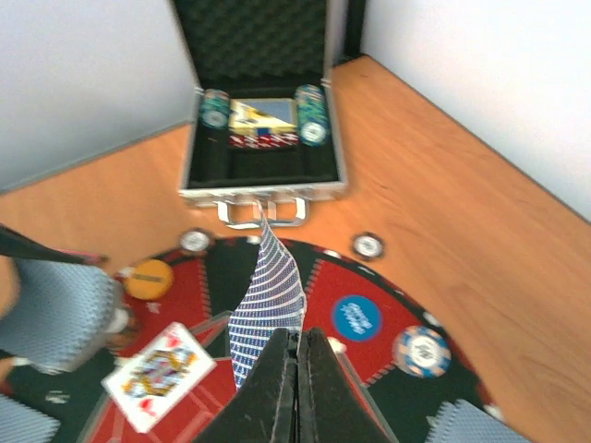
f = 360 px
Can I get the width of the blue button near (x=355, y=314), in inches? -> My estimate is 2.0 inches.
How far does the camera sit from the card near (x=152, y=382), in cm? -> It's roughly 34.5 centimetres from the lens.
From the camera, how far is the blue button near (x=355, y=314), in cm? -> About 38.0 centimetres from the camera.
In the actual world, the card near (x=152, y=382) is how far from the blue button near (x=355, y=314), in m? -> They're about 0.212 metres apart.
